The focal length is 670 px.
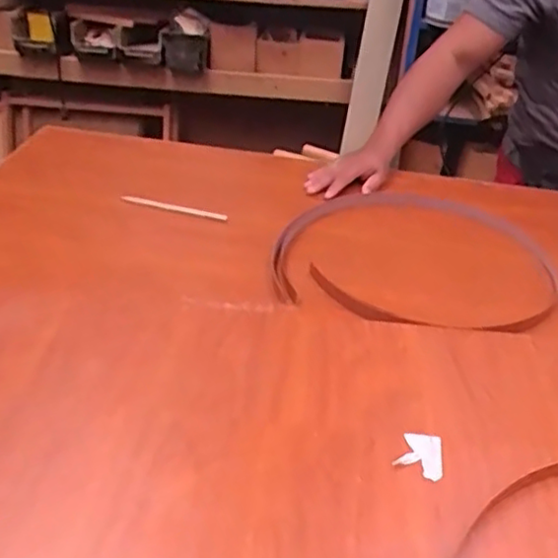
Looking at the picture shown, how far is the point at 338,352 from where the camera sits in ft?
2.471

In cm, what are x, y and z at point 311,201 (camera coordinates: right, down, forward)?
(5.3, -12.6, 107.1)

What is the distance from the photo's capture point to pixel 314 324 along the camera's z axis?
809mm

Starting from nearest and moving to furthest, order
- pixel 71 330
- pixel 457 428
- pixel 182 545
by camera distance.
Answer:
pixel 182 545 < pixel 457 428 < pixel 71 330

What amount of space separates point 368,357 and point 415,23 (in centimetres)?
122.9

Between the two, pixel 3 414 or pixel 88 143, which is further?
pixel 88 143

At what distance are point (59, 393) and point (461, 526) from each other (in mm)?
395

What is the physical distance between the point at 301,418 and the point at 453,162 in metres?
1.021

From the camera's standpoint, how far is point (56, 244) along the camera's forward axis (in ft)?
3.066

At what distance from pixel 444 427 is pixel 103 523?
12.90 inches

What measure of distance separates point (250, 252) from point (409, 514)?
1.494 feet

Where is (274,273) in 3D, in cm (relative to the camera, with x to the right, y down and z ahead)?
(-0.4, -0.8, 88.5)

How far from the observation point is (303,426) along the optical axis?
64.8 cm

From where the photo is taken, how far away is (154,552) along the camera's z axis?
0.530 metres

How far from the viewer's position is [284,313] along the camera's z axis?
825mm

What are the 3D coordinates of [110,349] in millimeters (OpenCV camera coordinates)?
(-178, 75, 732)

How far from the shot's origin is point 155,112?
220.5cm

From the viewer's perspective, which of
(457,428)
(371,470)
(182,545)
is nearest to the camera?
(182,545)

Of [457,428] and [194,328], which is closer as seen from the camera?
[457,428]

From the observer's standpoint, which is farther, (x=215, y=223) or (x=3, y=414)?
(x=215, y=223)

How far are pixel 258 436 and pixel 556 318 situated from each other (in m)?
0.447

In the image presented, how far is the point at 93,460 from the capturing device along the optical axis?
1.981ft

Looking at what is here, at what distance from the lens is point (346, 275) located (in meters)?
0.930
